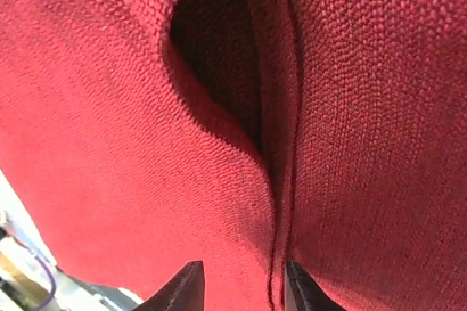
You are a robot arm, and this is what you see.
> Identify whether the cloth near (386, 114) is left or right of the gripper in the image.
Right
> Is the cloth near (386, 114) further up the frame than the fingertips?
Yes
